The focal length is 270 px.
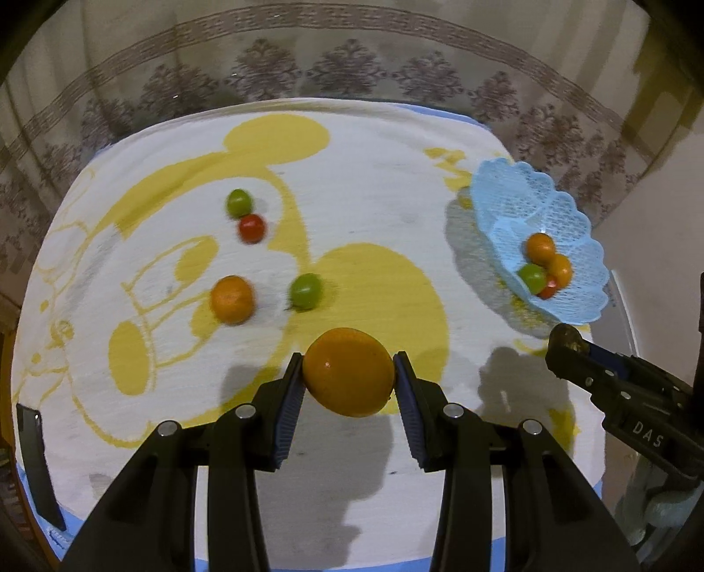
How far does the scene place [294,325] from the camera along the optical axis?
0.224 meters

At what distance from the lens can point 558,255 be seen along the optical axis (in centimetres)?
24.8

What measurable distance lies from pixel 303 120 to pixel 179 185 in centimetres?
20.5

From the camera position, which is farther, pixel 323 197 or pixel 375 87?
pixel 375 87

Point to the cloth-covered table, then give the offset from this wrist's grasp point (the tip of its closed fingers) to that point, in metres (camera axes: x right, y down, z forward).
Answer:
[386,176], offset (0.045, -0.170, 0.171)

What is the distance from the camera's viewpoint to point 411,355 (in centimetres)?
22.1

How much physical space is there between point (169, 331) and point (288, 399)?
186 millimetres

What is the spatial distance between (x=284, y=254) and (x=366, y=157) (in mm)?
170

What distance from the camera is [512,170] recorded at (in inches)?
10.82

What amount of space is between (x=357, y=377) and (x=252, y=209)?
22.5cm

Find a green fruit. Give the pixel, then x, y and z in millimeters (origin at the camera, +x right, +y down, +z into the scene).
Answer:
(238,202), at (-111, -88, 246)

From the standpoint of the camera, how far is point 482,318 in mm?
236

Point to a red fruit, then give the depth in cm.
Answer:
(251, 227), 23.8 cm

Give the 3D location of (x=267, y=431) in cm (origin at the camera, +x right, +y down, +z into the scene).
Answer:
(-2.5, 4.2, 7.1)

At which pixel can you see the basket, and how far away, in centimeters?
(518,185), 28.5 centimeters

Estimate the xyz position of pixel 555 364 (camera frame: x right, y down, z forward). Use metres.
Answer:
(0.137, 0.049, 0.137)

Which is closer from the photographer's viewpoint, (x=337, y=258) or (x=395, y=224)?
(x=337, y=258)

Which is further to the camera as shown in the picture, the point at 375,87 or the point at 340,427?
the point at 375,87

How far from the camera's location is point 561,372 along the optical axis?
13.4 cm

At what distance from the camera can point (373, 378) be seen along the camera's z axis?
0.333 ft

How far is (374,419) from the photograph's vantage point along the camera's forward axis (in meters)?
0.197
